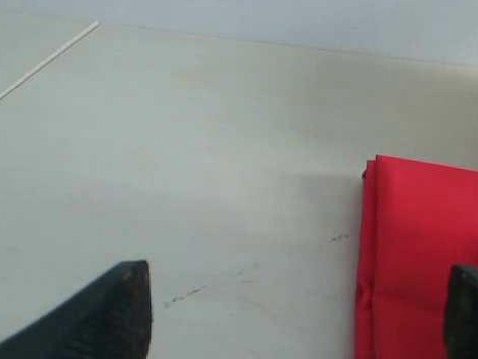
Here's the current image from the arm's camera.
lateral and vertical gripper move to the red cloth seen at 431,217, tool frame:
right 9.3 centimetres; down 9.1 centimetres
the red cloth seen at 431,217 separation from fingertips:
26.0 centimetres
